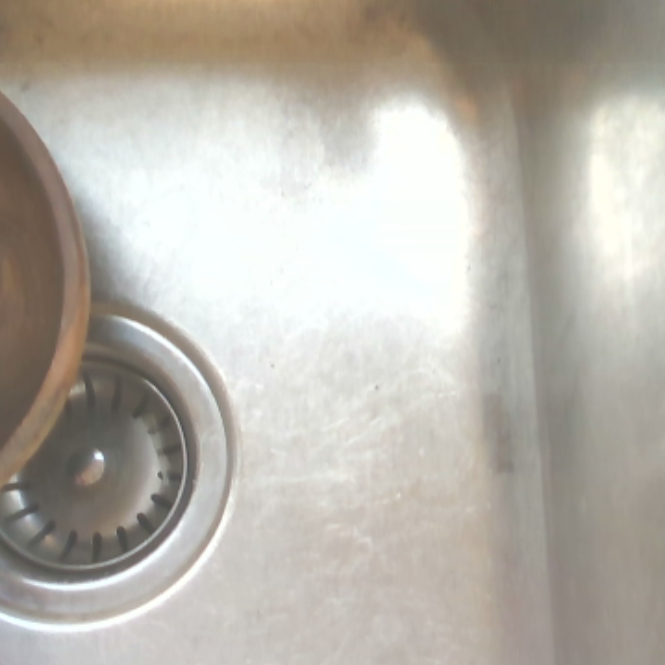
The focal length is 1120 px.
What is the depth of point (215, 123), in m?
0.412
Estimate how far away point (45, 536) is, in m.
0.408
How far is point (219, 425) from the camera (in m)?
0.406
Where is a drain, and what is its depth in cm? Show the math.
Location: (99, 495)
Edge pixels: (45, 564), (162, 396)
Apparent size = √((162 − 45)² + (564 − 396)²) = 205 px
True size ≈ 7.4 cm
Distance = focal length × true size / apparent size = 1120 × 7.4 / 205 = 40.4 cm
